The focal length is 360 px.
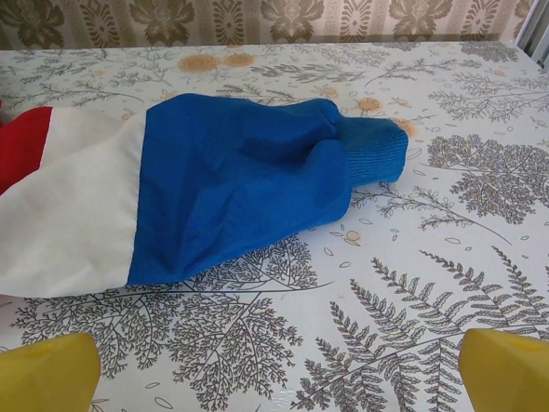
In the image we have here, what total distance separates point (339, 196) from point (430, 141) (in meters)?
0.116

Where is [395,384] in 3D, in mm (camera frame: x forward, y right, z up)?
(158, 54, -79)

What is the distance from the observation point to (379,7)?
399 millimetres

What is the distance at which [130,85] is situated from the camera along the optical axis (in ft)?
1.103

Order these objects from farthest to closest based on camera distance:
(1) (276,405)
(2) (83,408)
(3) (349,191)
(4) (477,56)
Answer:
1. (4) (477,56)
2. (3) (349,191)
3. (1) (276,405)
4. (2) (83,408)

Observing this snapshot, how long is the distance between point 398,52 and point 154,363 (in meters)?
0.365

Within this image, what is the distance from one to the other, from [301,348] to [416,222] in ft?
0.350

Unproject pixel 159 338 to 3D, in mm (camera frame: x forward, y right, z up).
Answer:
(173, -55, -64)

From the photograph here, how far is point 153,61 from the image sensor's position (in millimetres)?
368

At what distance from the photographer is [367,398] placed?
155 millimetres

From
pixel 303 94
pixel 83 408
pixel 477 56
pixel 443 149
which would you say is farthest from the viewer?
pixel 477 56

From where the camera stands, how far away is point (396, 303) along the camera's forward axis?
0.185 meters

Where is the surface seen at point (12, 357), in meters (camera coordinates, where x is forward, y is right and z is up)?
(0.077, -0.056, -0.033)

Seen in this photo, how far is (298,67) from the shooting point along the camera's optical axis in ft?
1.172

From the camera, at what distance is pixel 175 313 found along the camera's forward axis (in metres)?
0.182

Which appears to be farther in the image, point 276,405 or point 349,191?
point 349,191

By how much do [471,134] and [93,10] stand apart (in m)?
0.395

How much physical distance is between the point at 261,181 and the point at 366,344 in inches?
3.76

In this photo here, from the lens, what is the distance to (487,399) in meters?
0.083

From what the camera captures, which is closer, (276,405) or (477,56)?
(276,405)

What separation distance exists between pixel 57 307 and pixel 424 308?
188 mm

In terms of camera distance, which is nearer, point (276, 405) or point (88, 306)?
point (276, 405)

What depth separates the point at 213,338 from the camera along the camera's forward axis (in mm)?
174
